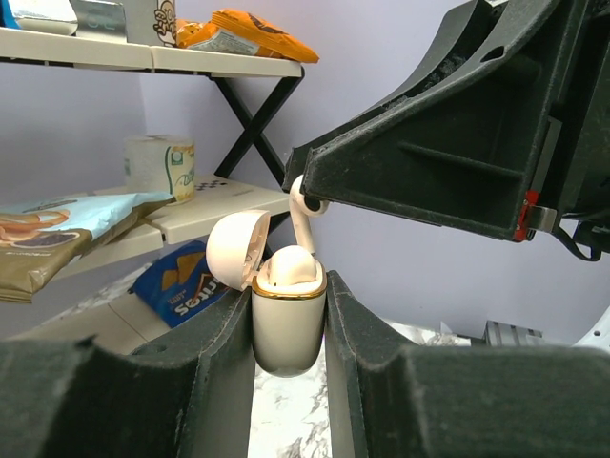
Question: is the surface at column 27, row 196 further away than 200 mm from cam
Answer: yes

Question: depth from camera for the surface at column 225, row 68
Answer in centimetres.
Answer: The camera is 45.0 cm from the surface at column 225, row 68.

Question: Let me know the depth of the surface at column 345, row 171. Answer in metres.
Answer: It's 0.125 m away.

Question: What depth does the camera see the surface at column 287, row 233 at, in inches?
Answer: 30.2 in or so.

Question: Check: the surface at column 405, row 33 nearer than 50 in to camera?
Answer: yes

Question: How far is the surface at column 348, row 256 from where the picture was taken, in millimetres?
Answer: It's about 738 mm away.

